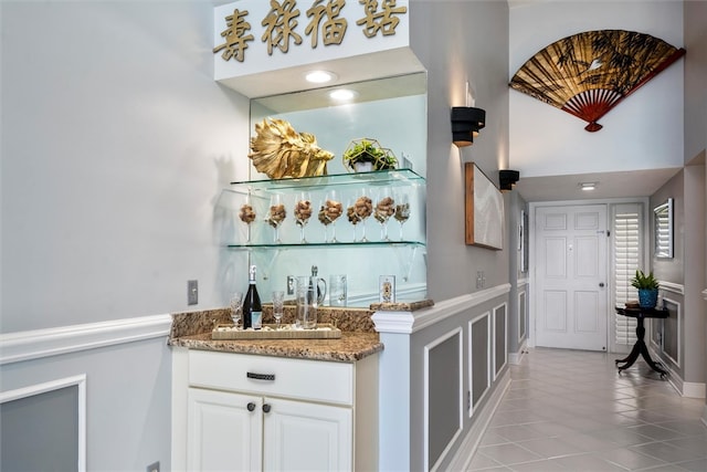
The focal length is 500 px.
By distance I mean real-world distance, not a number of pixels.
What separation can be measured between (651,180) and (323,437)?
16.2 feet

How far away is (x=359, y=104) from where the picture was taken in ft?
8.36

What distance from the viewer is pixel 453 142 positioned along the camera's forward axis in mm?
2754

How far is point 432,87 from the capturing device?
238 cm

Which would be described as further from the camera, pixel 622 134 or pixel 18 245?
pixel 622 134

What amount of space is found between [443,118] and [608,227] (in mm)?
5239

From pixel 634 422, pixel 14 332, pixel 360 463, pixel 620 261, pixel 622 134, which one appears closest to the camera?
pixel 14 332

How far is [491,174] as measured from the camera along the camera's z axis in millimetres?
4078

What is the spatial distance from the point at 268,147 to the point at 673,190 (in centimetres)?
453

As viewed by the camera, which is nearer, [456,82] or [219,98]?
[219,98]

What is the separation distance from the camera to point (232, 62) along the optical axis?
2301mm

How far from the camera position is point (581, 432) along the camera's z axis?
11.8 feet

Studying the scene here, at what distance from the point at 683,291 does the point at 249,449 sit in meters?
4.41

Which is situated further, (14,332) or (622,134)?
(622,134)

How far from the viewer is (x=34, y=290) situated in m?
1.52

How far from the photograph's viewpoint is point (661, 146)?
463 centimetres

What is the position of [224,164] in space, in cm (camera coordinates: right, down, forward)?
(-62, -35, 240)

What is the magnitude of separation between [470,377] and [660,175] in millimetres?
3319

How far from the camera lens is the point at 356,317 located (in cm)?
230

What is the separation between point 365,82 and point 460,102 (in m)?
0.77

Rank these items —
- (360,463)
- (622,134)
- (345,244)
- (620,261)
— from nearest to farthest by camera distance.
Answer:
(360,463), (345,244), (622,134), (620,261)

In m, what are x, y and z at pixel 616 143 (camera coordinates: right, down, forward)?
(2.53, -0.89, 4.79)

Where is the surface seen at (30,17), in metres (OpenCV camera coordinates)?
(-0.98, -0.67, 1.52)
